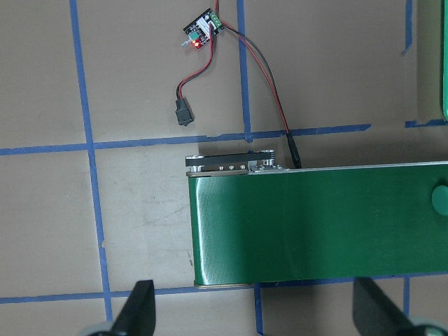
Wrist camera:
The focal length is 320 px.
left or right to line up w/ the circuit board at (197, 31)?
left
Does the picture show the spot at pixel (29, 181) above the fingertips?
yes
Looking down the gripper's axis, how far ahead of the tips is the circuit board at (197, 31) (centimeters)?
33.3 centimeters
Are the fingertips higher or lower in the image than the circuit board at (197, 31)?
lower
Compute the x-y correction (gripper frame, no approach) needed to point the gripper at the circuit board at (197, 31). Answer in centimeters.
5.6 centimeters to the left; 22.0 centimeters up
